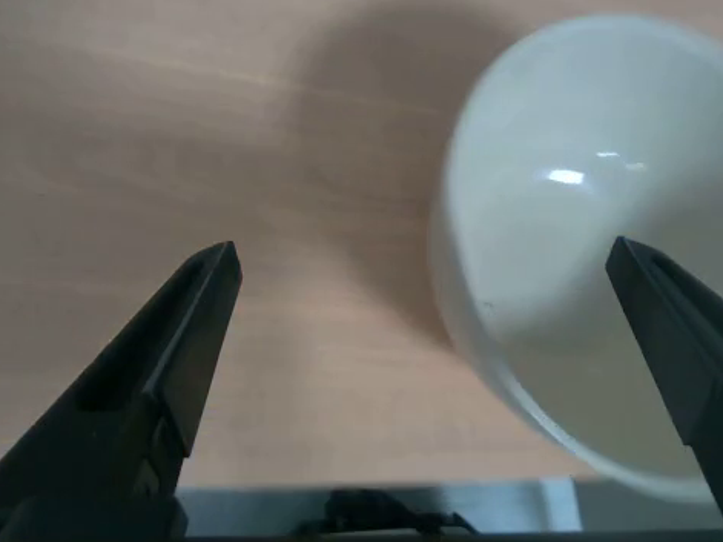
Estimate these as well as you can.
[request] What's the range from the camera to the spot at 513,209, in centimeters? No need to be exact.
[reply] 18
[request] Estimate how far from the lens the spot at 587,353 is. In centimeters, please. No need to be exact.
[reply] 17
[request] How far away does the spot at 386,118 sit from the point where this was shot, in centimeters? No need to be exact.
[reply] 17
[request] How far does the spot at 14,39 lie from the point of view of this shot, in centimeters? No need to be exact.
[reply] 15
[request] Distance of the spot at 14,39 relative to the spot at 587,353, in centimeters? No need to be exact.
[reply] 20
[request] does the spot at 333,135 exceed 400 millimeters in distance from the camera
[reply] Nope.
